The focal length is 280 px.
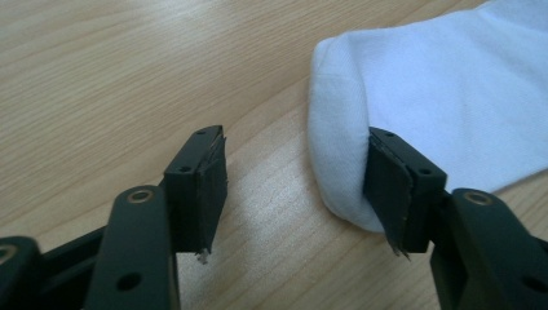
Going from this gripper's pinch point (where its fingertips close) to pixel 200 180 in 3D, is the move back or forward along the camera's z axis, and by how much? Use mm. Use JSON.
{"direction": "back", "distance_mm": 34}

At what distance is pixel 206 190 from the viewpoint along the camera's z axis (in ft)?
0.25

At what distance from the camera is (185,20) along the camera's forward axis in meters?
0.15

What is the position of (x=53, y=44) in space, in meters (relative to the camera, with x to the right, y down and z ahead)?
(-0.118, -0.059, 0.148)

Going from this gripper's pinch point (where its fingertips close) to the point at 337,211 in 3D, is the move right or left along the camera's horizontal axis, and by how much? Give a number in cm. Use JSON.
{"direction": "right", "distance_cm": 1.9}

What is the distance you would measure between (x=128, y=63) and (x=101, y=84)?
0.055ft

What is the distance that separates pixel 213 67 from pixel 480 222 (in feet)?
0.41

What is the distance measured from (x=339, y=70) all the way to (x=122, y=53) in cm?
11.5

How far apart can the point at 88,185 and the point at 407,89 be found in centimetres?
14.3

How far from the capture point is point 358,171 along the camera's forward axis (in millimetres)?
90

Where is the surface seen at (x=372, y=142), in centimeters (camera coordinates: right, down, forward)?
(3.1, -0.4, 8.8)

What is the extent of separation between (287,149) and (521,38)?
129 mm

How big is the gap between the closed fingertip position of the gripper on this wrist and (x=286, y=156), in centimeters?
1.2

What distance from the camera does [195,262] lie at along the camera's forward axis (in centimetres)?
10.2

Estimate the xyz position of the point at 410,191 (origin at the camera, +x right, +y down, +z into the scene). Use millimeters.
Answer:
(35, 9, 72)

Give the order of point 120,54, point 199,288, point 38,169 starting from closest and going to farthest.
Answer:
point 199,288
point 38,169
point 120,54

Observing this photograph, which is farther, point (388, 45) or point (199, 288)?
point (388, 45)

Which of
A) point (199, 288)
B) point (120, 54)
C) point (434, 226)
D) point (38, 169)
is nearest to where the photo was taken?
point (434, 226)

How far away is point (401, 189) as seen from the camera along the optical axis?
7.5 cm

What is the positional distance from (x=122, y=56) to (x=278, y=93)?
84 mm

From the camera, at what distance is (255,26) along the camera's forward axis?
5.93 inches

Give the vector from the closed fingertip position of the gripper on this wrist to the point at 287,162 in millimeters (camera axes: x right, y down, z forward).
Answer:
(1, 8, 10)

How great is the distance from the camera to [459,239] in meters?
0.06

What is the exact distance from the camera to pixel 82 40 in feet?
0.49

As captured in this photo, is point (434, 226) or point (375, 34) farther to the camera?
point (375, 34)

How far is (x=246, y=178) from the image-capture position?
0.377 ft

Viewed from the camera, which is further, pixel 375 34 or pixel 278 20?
pixel 278 20
